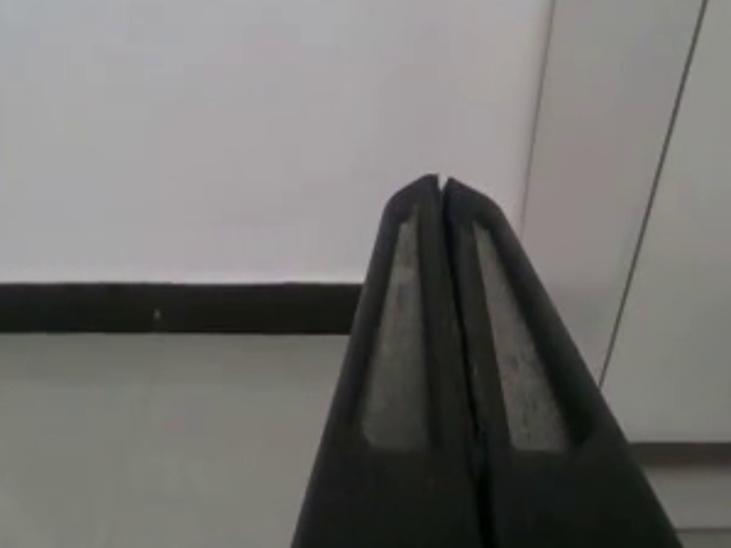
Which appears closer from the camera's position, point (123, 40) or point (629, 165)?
point (629, 165)

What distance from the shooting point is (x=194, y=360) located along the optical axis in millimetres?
713

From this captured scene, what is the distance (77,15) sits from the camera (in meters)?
0.56

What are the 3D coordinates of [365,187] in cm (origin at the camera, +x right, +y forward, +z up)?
(-0.1, 65.4, 7.2)

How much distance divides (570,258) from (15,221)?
45.0 centimetres

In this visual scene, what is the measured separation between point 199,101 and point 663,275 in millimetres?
361

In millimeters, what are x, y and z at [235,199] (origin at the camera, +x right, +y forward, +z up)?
(-108, 656, 62)

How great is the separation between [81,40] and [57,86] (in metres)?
0.04

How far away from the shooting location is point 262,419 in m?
0.68

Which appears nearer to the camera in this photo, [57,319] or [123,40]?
[123,40]

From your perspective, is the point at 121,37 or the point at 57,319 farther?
the point at 57,319

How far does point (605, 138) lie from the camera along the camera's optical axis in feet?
1.51

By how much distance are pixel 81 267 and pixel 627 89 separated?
48.1 cm

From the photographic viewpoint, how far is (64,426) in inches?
26.22

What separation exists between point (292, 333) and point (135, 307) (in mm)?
141

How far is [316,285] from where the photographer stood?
70.4cm

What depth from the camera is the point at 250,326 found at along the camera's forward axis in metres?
0.72

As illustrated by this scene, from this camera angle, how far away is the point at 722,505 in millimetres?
634

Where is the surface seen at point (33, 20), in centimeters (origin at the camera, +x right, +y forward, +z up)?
(-24.0, 56.2, 18.2)

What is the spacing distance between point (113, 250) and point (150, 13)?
0.703 ft

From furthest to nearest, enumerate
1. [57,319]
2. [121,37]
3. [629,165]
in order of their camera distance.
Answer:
[57,319]
[121,37]
[629,165]

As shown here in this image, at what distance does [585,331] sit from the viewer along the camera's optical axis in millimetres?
505

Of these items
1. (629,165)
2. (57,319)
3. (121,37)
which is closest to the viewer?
(629,165)
